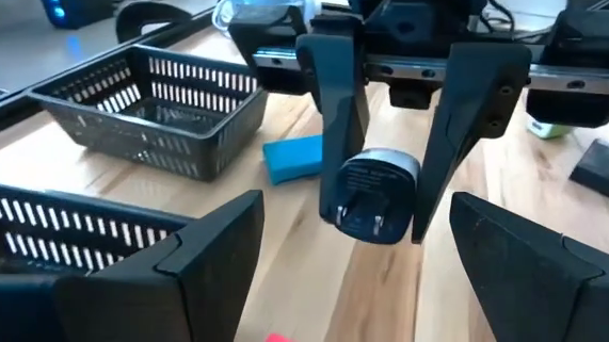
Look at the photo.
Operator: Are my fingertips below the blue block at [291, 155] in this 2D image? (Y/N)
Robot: Y.
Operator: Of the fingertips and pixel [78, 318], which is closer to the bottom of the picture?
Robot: Pixel [78, 318] is closer to the bottom edge than the fingertips.
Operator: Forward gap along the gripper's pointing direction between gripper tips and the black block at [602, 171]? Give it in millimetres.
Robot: I'd say 160 millimetres.
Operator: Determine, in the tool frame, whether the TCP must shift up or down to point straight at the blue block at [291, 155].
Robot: In the gripper frame, pointing straight at the blue block at [291, 155] requires the gripper to move down.
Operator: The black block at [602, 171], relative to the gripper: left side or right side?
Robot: Confirmed: right.
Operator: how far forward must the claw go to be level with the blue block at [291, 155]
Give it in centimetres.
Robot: About 15.9 centimetres along the axis.
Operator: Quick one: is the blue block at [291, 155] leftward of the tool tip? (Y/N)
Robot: Y
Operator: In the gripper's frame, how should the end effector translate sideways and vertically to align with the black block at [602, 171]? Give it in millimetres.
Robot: You'd move 212 millimetres to the right and 53 millimetres down.
